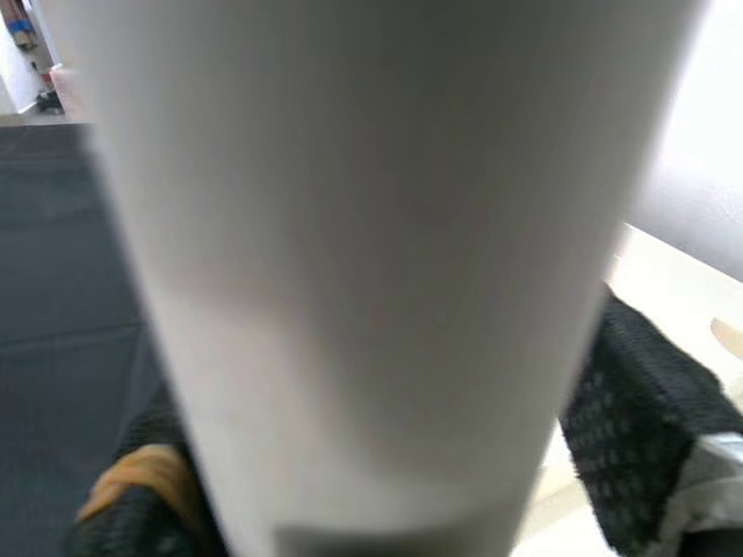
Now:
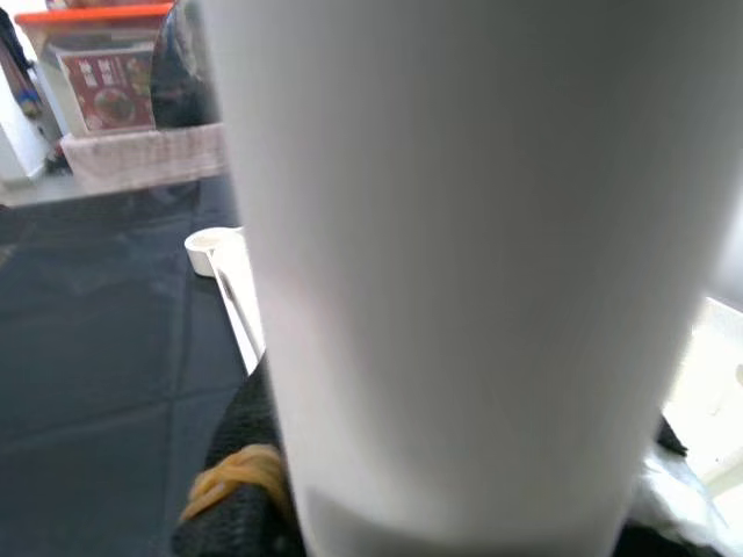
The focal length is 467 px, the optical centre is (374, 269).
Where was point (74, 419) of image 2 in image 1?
[32, 335]
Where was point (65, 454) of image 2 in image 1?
[18, 367]
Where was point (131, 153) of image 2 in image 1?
hidden
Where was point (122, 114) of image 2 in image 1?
hidden
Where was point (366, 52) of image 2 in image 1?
out of view
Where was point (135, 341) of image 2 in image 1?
[105, 267]
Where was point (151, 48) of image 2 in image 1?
out of view
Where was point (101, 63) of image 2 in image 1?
out of view
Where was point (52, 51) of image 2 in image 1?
out of view
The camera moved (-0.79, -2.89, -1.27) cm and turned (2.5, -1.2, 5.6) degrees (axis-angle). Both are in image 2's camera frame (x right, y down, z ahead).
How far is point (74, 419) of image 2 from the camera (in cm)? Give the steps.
Match in image 1: (32, 335)
Lens distortion: small
Corrected for the turn = (32, 335) rotated by (-2.5, 1.2, -5.6) degrees = (53, 387)
Disparity in y = 387 - 419 = -32 px
Pixels from centre = 387 - 269 = 118 px
Depth = (focal length · move down - pixels from centre · move ahead) / disparity = (467 · (-2.89) - 118 · (-1.27)) / (-32) = (-1349.63 - (-149.86)) / (-32) = -1199.77 / (-32) = 37.5 cm
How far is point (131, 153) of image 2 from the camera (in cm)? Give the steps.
Match in image 1: hidden, so can't triangulate
Estimated depth ≈ 114.3 cm
